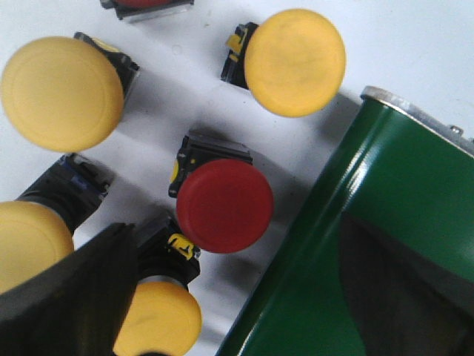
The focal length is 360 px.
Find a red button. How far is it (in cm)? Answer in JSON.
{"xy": [224, 204], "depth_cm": 13.9}
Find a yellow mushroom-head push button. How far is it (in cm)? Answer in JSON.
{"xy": [164, 320], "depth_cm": 14.7}
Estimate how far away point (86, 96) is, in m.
0.12
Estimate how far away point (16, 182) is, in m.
0.20
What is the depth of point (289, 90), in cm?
13.4
